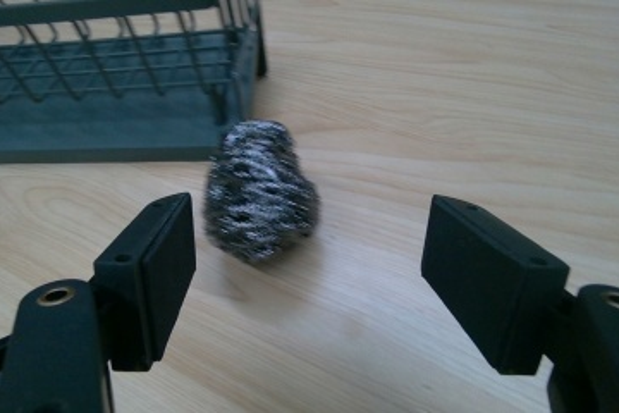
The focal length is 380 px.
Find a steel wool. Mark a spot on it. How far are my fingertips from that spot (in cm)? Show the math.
Where the fingertips would meet: pixel (307, 228), depth: about 11.2 cm
Steel wool: pixel (260, 188), depth: about 16.2 cm
Ahead = object depth - fingertip depth = 16.2 - 11.2 = 5.0 cm
Right of the fingertips: about -1.6 cm
Down from the fingertips: about -1.4 cm
Distance = sqrt(ahead^2 + right^2 + down^2) = sqrt(5.0^2 + (-1.6)^2 + (-1.4)^2) = 5.4 cm
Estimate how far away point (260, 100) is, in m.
0.273
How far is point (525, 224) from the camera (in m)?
0.189
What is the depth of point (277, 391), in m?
0.156
